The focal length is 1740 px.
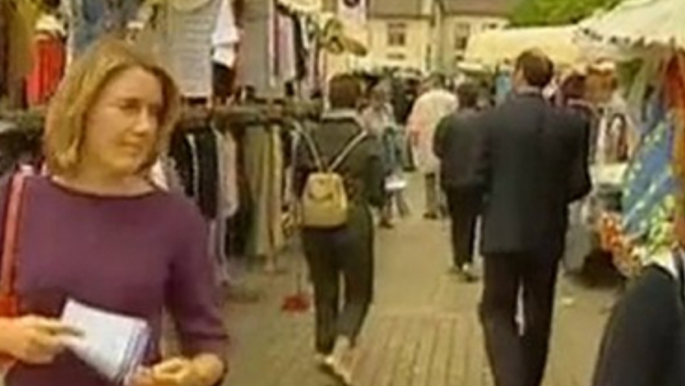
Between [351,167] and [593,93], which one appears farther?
[593,93]

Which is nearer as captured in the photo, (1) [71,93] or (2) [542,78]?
(1) [71,93]

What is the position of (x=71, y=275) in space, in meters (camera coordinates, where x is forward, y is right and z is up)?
(3.22, -0.50, -0.15)

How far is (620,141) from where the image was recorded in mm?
13749

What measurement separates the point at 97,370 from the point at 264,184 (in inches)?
361

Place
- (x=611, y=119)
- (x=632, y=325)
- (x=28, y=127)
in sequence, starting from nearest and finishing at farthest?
(x=632, y=325) < (x=28, y=127) < (x=611, y=119)

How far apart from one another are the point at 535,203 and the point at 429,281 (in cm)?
650

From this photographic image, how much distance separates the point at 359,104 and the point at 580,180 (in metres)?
2.21

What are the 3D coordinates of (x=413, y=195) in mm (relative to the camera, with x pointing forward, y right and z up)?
(25352, 1026, -40)

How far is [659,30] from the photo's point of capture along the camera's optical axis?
6766mm

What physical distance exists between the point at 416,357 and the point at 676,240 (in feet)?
24.0

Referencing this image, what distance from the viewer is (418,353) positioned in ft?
34.5

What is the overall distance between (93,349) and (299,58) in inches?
405

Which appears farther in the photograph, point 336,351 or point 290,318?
point 290,318

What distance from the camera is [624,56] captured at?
7.96m

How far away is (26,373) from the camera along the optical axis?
3272mm

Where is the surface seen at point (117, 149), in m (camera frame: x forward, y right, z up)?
(3.25, -0.42, 0.08)

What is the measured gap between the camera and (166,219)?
10.9ft

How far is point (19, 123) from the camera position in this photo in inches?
282

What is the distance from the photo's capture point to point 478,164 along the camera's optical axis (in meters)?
8.35

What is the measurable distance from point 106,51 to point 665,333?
4.04ft

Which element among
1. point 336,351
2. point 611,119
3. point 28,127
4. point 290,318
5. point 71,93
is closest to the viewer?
point 71,93

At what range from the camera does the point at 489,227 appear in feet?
27.0
